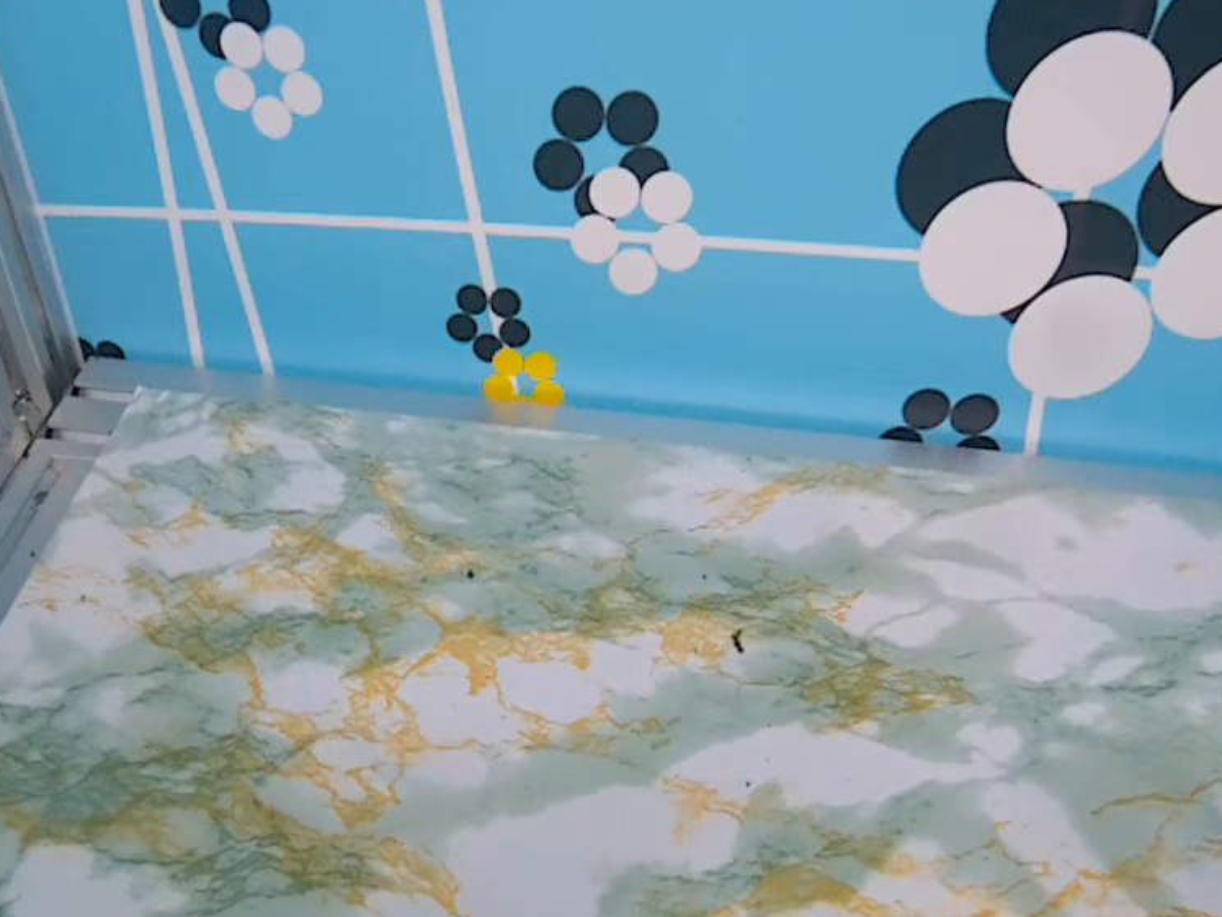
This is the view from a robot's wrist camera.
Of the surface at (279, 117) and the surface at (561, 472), the surface at (561, 472) is lower.
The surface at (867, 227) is 7.4 centimetres above the counter.
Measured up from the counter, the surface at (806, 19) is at 14.7 centimetres.
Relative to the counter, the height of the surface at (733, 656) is 0.0 centimetres.
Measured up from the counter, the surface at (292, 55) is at 12.4 centimetres.
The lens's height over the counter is 30.6 centimetres.
